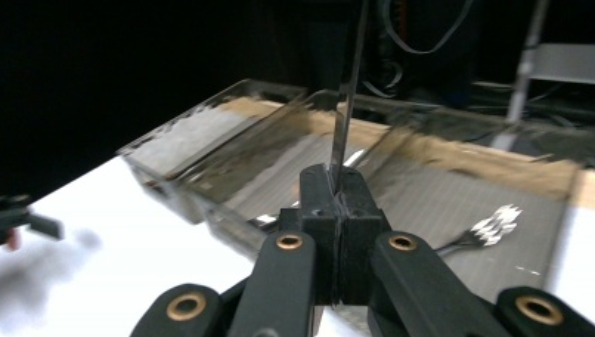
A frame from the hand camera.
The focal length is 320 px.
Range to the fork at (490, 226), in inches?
13.0
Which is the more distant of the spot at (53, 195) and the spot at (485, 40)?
spot at (485, 40)
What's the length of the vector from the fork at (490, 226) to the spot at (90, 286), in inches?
17.7
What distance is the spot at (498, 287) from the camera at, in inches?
11.1
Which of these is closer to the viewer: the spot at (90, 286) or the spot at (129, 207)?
spot at (90, 286)
